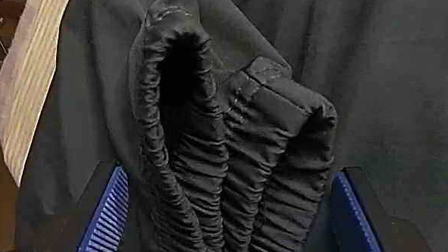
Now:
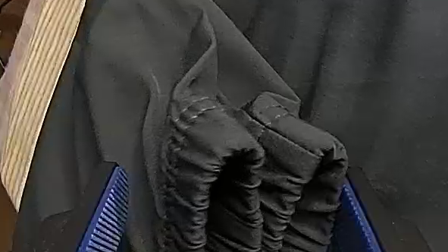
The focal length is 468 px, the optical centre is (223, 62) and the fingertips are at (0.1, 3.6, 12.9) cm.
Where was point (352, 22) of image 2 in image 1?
out of view
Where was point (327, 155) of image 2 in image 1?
[315, 113]
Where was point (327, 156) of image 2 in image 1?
[315, 114]
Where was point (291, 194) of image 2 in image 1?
[278, 146]
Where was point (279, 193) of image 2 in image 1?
[267, 146]
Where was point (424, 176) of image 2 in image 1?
[406, 136]
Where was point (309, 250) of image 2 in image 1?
[300, 207]
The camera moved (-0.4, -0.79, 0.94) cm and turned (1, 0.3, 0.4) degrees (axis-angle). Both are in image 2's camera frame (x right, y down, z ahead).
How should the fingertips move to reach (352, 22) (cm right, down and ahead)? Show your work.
In image 1: out of view, so can't triangulate
Depth by eye ≈ 15.1 cm
Right of the camera = (x - centre x) × depth / focal length = (352 - 223) × 15.1 / 468 = 4.2 cm
Down from the camera = (y - centre y) × depth / focal length = (22 - 62) × 15.1 / 468 = -1.3 cm
Offset = (right, down, depth) - fingertips = (4.2, -1.3, 15.1) - (0.1, 3.6, 12.9) = (4.1, -4.9, 2.2) cm
Between the fingers? no
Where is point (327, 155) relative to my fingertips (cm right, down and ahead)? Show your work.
In image 1: (315, 113)
Lens distortion: small
With the camera's turn undone = (315, 113) rotated by (-1, -0.3, -0.4) degrees = (313, 121)
Parallax in y = 121 - 155 = -34 px
Pixels from centre = 121 - 62 = 59 px
Depth = (focal length × move down - pixels from centre × move ahead) / parallax = (468 × (-0.79) - 59 × 0.94) / (-34) = (-369.72 - 55.46) / (-34) = -425.18 / (-34) = 12.5 cm
Right of the camera ≈ 2.9 cm
Down from the camera ≈ 2.6 cm
Offset = (right, down, depth) - fingertips = (2.9, 2.6, 12.5) - (0.1, 3.6, 12.9) = (2.8, -1.0, -0.4) cm
Between the fingers? maybe
